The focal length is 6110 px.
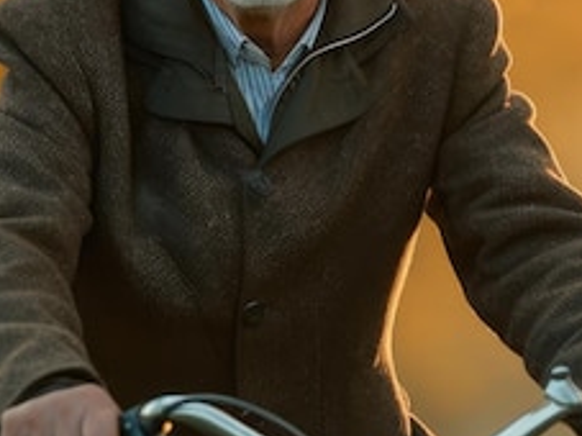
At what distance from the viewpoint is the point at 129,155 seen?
27.5 feet

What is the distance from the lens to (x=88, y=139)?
8356mm

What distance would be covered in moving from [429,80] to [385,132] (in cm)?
16

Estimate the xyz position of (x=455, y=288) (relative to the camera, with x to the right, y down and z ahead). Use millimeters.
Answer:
(1304, 561, 48560)

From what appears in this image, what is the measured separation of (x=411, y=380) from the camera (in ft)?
208

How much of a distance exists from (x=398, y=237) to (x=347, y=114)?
27 cm

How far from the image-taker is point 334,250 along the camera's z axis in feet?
28.4

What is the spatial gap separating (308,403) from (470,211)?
1.18 ft

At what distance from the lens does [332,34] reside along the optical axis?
28.5ft

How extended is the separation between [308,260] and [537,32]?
88.5ft

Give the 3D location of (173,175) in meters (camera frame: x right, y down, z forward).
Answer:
(-0.16, -0.06, 8.47)

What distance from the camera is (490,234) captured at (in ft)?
28.2

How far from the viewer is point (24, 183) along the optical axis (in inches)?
318

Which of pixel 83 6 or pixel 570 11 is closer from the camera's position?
pixel 83 6

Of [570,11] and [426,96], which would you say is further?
[570,11]

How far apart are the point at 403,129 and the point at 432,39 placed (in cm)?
17

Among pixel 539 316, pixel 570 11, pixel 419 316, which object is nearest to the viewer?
pixel 539 316

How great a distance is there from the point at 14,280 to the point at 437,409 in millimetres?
56569

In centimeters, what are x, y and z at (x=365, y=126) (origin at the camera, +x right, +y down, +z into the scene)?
(11, -13, 867)

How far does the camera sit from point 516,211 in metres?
8.57

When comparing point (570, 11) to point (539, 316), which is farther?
point (570, 11)

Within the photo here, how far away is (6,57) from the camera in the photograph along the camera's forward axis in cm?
841

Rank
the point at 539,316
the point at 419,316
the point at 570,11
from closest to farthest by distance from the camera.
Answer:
the point at 539,316, the point at 570,11, the point at 419,316
